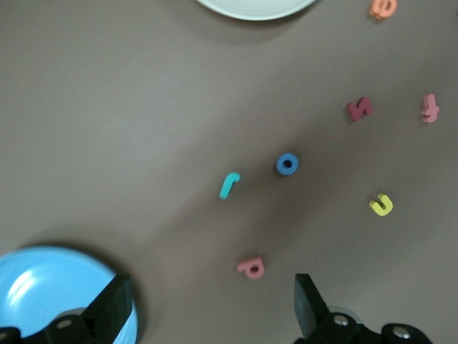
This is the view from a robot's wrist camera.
What tool-frame translation puts the tip on the blue plate located at (46, 281) in cm?
left: 21.3; down: 8.0; forward: 16.1
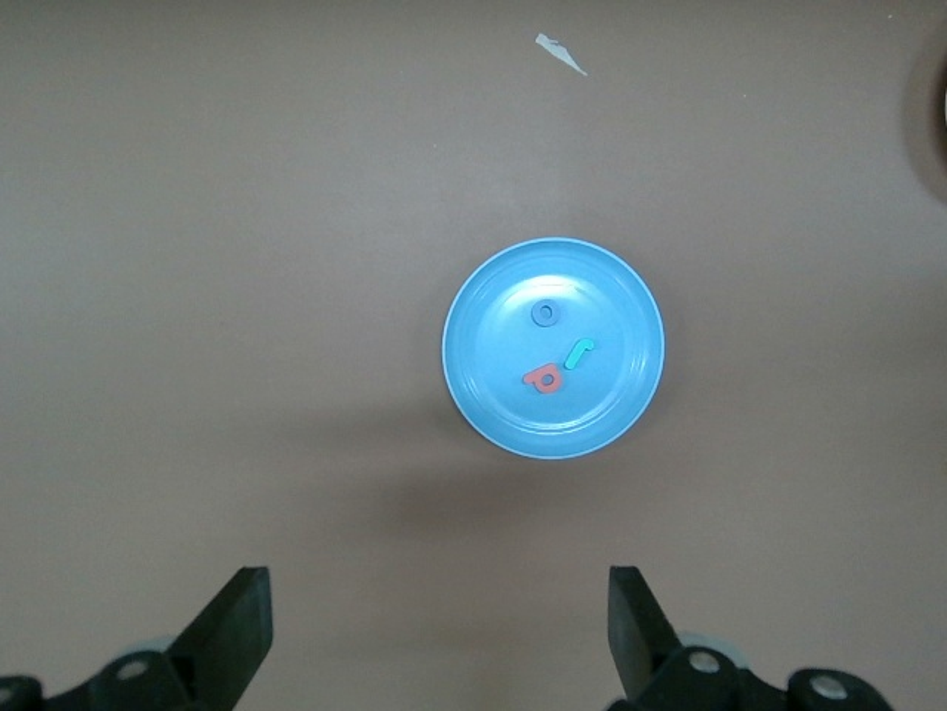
What tool-frame translation puts the tip on the blue plate located at (554, 332) in cm?
right: 7.9; up: 5.7; forward: 36.8
